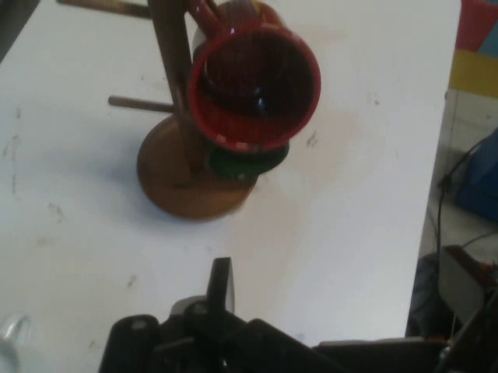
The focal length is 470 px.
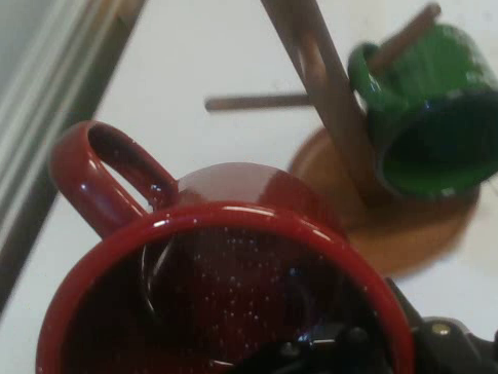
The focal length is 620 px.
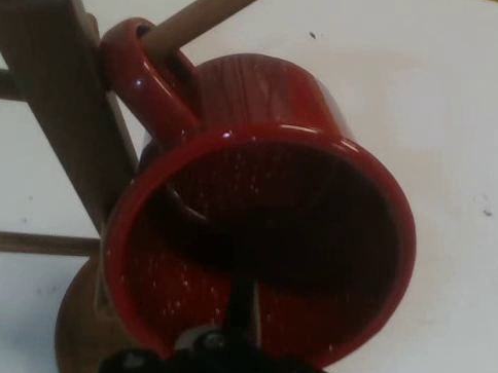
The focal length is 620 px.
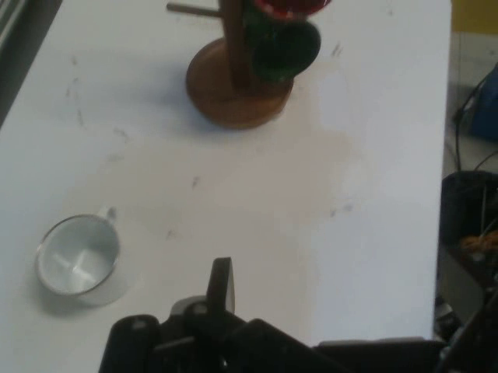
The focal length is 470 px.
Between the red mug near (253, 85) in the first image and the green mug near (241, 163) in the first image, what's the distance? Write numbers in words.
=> twelve centimetres
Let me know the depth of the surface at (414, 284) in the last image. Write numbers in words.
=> fifty-four centimetres
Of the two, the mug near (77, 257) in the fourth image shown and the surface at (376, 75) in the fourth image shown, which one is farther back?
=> the surface at (376, 75) in the fourth image shown
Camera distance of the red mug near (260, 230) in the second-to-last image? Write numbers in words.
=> twenty-seven centimetres
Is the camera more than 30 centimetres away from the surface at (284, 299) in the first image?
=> yes
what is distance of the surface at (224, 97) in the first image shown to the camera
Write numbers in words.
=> forty-one centimetres
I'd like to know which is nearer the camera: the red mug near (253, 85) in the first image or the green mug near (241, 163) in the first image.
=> the red mug
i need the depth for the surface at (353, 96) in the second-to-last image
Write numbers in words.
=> fifty-five centimetres
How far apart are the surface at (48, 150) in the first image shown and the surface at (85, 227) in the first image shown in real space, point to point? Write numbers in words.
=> twelve centimetres
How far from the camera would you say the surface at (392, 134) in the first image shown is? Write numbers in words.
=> sixty-two centimetres
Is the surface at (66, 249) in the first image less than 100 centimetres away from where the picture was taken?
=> yes
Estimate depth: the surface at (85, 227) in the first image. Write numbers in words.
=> fifty-six centimetres
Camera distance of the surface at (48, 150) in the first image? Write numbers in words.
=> sixty centimetres
